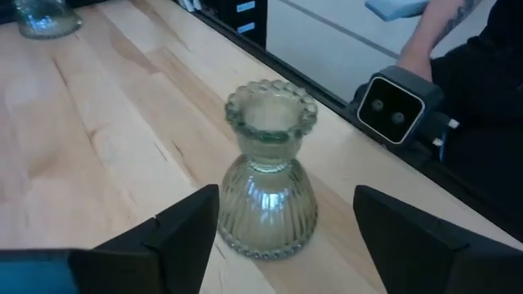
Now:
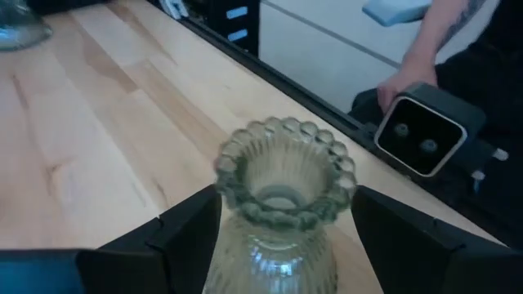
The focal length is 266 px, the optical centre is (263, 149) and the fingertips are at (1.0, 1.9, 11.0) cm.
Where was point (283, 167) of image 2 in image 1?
[271, 113]
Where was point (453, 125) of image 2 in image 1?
[415, 99]
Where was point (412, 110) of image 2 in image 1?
[385, 88]
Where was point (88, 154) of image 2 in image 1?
[120, 122]
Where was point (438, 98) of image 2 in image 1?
[404, 77]
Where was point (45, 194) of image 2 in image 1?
[88, 152]
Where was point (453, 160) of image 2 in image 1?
[418, 129]
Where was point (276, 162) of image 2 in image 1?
[267, 110]
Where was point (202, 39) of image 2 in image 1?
[212, 29]
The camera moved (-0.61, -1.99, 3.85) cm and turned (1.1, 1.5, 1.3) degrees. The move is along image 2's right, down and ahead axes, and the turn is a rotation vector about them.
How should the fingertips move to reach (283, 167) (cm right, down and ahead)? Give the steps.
Same point in image 1: (271, 113)
Lens distortion: small
Without the rotation = (271, 113) rotated by (-1.1, -1.5, -1.3) degrees = (263, 118)
Disparity in y = 118 - 167 = -49 px
Pixels from centre = 118 - 149 = -31 px
Depth = (focal length * move down - pixels from centre * move ahead) / disparity = (266 * (-1.99) - (-31) * 3.85) / (-49) = (-529.34 - (-119.35)) / (-49) = -409.99 / (-49) = 8.4 cm
Right of the camera = (x - centre x) * depth / focal length = (283 - 263) * 8.4 / 266 = 0.6 cm
Down from the camera = (y - centre y) * depth / focal length = (167 - 149) * 8.4 / 266 = 0.6 cm
Offset = (right, down, depth) - fingertips = (0.6, 0.6, 8.4) - (1.0, 1.9, 11.0) = (-0.4, -1.3, -2.6) cm
Would the fingertips close on that exact spot? no
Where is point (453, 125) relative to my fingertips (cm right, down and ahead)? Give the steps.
Same point in image 1: (415, 99)
Lens distortion: small
Without the rotation = (415, 99) rotated by (-1.1, -1.5, -1.3) degrees = (404, 102)
Disparity in x = 404 - 453 = -49 px
Pixels from centre = 404 - 263 = 141 px
Depth = (focal length * move right - pixels from centre * move ahead) / disparity = (266 * (-0.61) - 141 * 3.85) / (-49) = (-162.26 - 542.85) / (-49) = -705.11 / (-49) = 14.4 cm
Right of the camera = (x - centre x) * depth / focal length = (453 - 263) * 14.4 / 266 = 10.3 cm
Down from the camera = (y - centre y) * depth / focal length = (125 - 149) * 14.4 / 266 = -1.3 cm
Offset = (right, down, depth) - fingertips = (10.3, -1.3, 14.4) - (1.0, 1.9, 11.0) = (9.3, -3.2, 3.4) cm
Would the fingertips close on that exact spot? no
